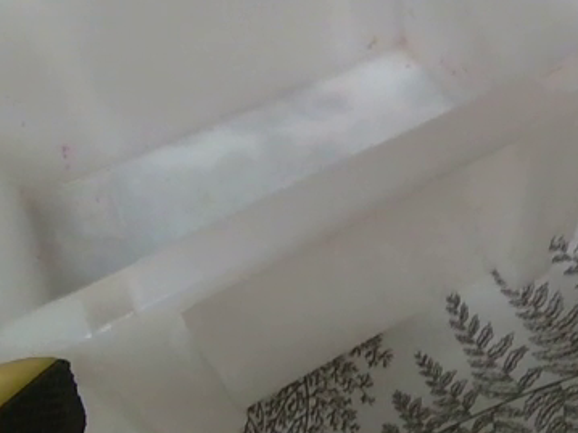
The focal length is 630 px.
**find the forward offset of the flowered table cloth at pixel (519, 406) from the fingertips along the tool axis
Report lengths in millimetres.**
about 46 mm

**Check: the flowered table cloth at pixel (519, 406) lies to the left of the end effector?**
no

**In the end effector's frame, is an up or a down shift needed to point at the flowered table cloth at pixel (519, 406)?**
down

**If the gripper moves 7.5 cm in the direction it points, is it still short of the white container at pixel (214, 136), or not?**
yes

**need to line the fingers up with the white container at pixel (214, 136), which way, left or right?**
left

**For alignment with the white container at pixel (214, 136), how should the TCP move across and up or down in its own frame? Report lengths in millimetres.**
58 mm left, 21 mm down

